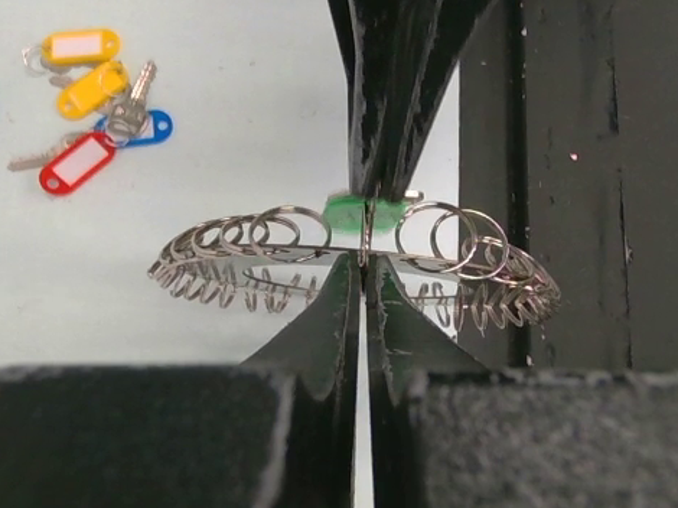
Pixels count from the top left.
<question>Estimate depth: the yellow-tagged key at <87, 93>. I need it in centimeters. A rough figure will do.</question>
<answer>Roughly 35 centimeters.</answer>
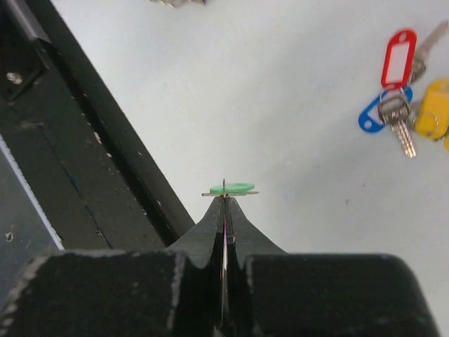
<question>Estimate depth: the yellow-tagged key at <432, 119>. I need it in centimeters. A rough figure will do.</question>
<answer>Roughly 22 centimeters.</answer>
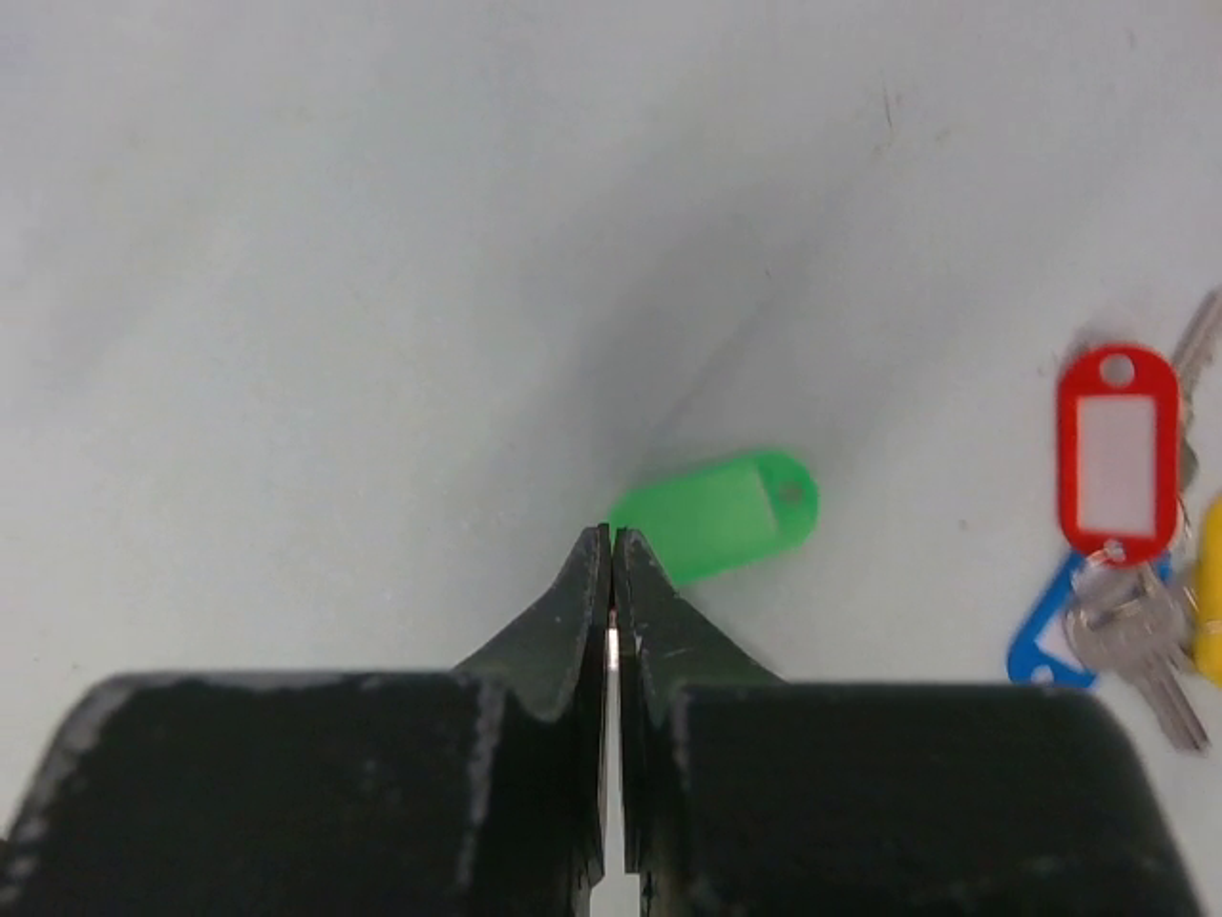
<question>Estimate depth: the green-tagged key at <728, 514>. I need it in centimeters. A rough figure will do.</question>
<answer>Roughly 17 centimeters.</answer>
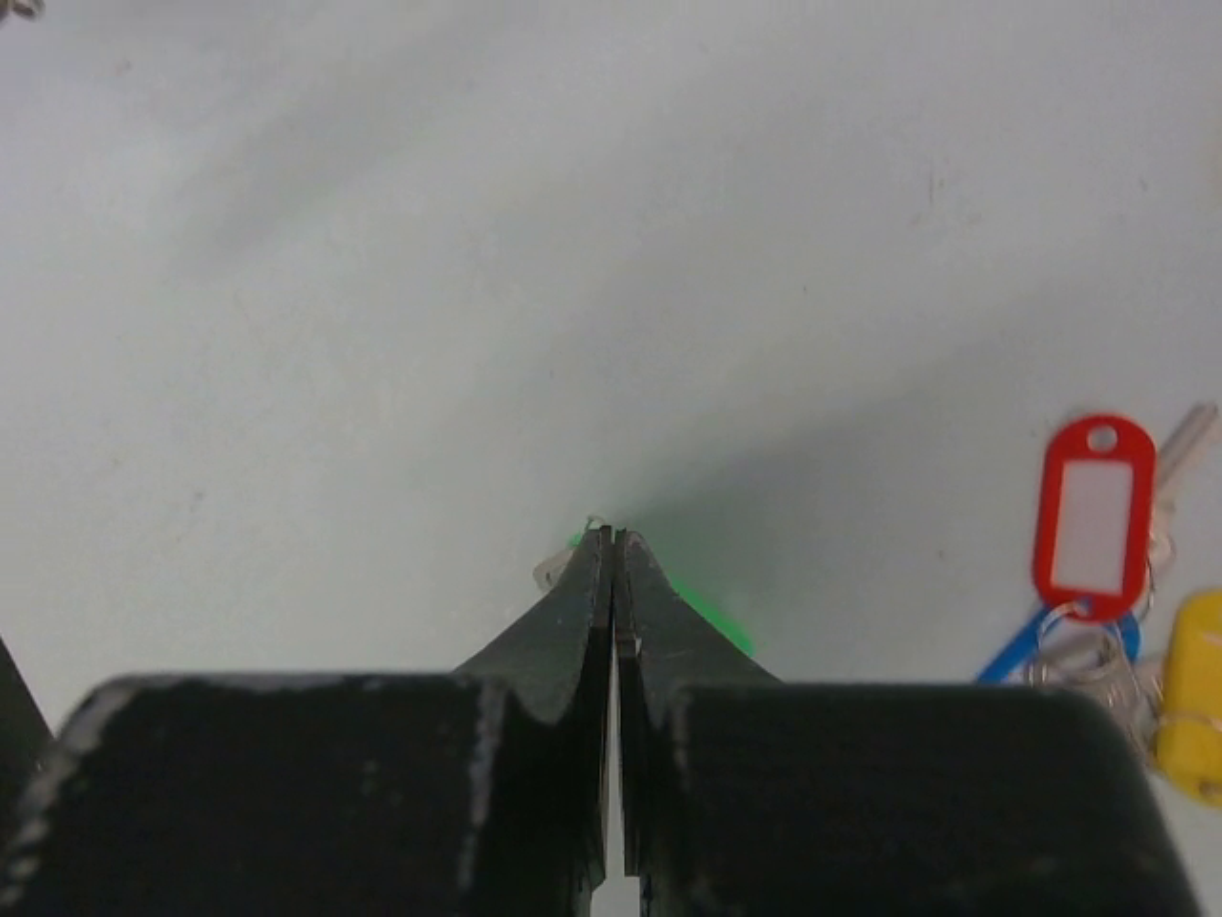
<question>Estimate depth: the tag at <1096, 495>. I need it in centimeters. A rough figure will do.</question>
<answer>Roughly 17 centimeters.</answer>
